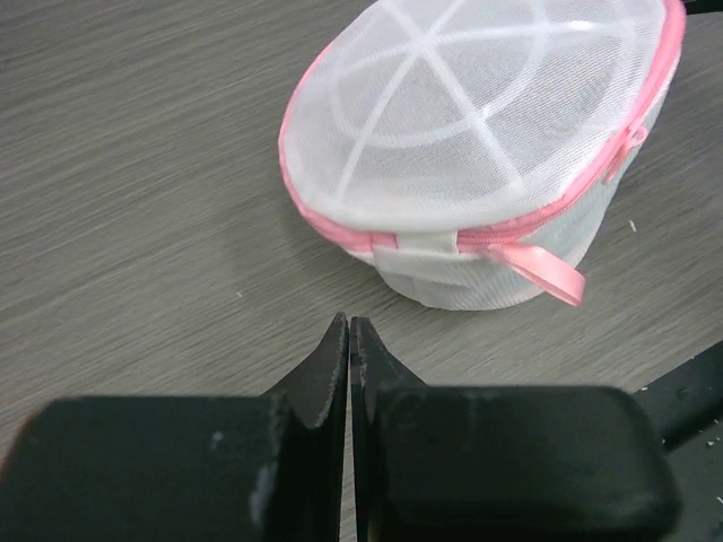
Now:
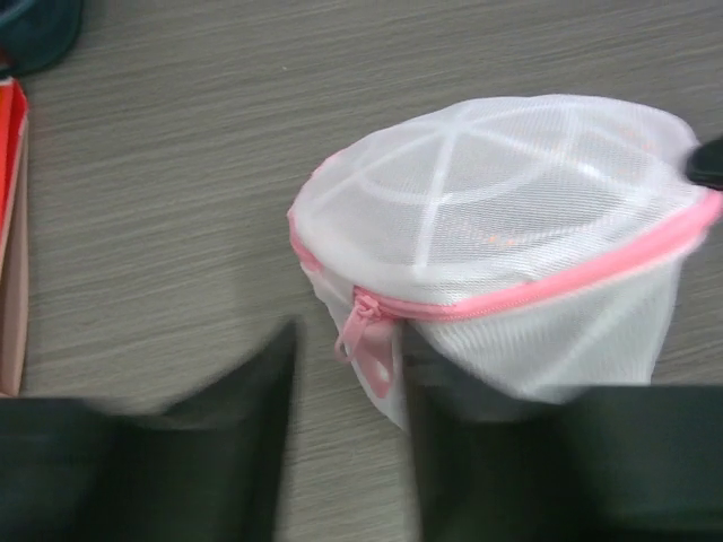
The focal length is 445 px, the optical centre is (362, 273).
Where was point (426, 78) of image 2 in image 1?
out of view
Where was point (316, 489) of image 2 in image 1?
hidden
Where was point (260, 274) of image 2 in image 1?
[196, 193]
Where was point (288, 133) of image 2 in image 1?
[194, 54]
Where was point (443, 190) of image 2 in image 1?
moved
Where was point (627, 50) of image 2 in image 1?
out of view
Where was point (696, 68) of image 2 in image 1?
out of view
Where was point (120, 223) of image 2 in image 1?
[28, 174]
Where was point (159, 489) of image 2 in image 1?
on the gripper
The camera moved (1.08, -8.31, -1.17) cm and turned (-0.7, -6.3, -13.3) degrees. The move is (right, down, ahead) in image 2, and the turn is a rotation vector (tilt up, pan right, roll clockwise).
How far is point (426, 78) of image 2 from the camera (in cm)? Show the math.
In image 1: out of view, so can't triangulate
Estimated depth ≈ 38.1 cm
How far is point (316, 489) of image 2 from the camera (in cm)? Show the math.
In image 1: hidden, so can't triangulate
Estimated depth ≈ 29.4 cm
